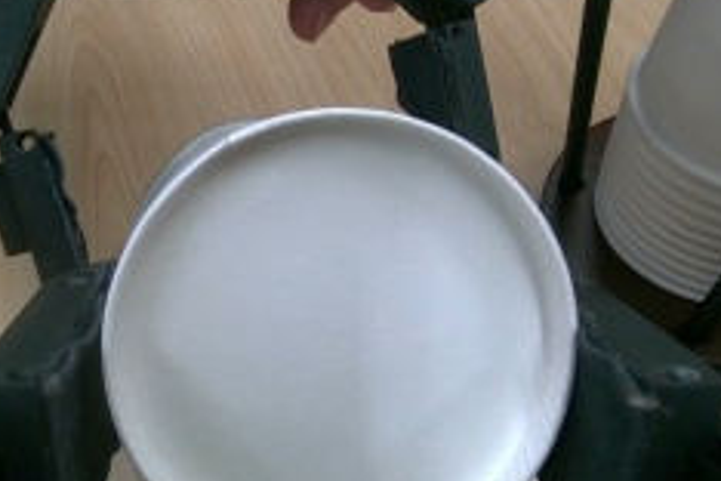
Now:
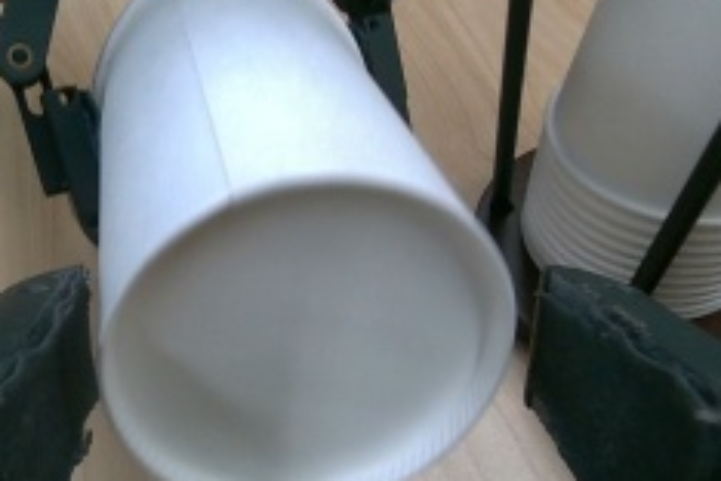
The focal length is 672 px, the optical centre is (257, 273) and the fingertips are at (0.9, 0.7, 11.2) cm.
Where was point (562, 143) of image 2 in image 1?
[645, 110]
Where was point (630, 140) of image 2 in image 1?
out of view
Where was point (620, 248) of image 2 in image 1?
[709, 229]
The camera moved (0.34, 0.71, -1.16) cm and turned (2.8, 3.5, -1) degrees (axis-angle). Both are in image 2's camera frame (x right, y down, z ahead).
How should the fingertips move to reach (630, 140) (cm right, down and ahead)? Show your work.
Match in image 1: out of view, so can't triangulate
Depth by eye ≈ 17.4 cm
Right of the camera = (x - centre x) * depth / focal length = (630 - 257) * 17.4 / 672 = 9.7 cm
Down from the camera = (y - centre y) * depth / focal length = (140 - 273) * 17.4 / 672 = -3.4 cm
From the fingertips = (right, down, depth) - fingertips = (9.7, -3.4, 17.4) - (0.9, 0.7, 11.2) = (8.8, -4.1, 6.2) cm
Between the fingers? no
